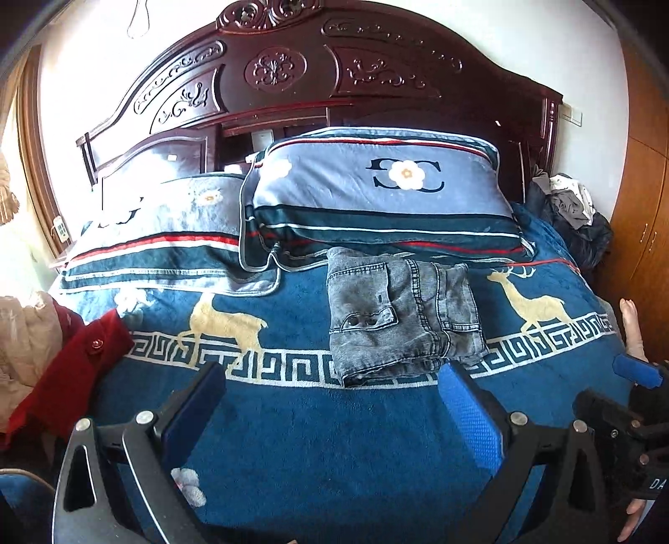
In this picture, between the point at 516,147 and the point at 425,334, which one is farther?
the point at 516,147

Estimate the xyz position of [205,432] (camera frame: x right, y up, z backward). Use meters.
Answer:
(-0.151, -0.177, -0.247)

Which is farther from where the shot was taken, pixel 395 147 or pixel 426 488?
pixel 395 147

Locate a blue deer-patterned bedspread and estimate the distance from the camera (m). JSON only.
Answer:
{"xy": [335, 440], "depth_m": 0.250}

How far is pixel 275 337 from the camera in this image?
0.375 metres

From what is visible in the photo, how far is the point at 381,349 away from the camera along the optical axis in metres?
0.279

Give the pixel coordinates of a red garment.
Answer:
[71,368]

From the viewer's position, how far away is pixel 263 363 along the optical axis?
1.092 feet

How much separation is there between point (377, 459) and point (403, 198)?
495 mm

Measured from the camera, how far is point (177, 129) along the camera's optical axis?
67.2cm

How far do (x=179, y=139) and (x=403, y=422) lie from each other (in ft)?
3.294

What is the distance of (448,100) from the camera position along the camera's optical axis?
0.630 metres

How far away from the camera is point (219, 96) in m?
0.669

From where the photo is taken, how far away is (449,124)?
24.04 inches

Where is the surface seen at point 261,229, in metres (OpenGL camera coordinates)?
(-0.141, 0.117, -0.502)

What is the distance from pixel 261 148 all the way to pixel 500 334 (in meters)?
0.881

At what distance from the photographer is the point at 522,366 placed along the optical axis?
0.968ft

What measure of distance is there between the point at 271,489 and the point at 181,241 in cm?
46.9

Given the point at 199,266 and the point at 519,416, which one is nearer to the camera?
the point at 519,416
